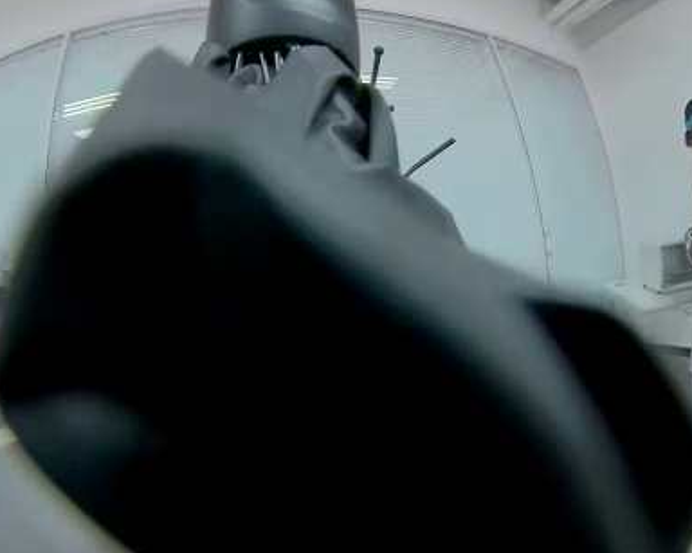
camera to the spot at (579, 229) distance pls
~133.4 cm

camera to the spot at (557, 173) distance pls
~128.3 cm

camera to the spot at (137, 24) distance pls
~67.7 cm

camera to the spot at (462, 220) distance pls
~112.2 cm

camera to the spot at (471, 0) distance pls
~110.7 cm

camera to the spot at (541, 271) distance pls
~124.7 cm

